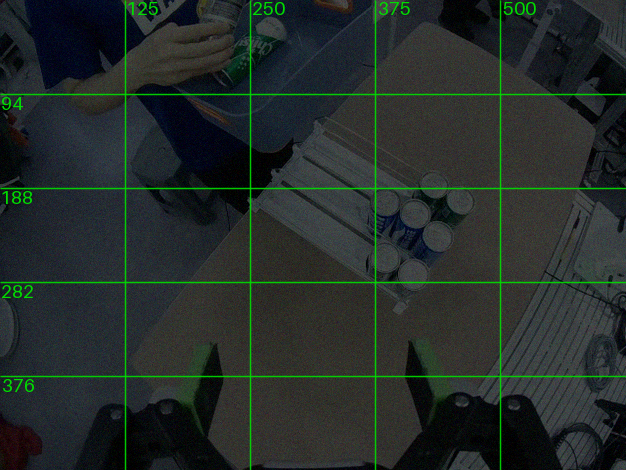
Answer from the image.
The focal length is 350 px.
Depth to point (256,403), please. ~629 mm.
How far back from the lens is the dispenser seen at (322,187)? ~735 mm.
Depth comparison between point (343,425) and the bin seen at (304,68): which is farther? Point (343,425).
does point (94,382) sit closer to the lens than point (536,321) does No.
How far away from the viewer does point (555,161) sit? ~715 mm.
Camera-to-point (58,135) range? ~2019 mm.
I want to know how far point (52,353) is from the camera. ~1533 mm.
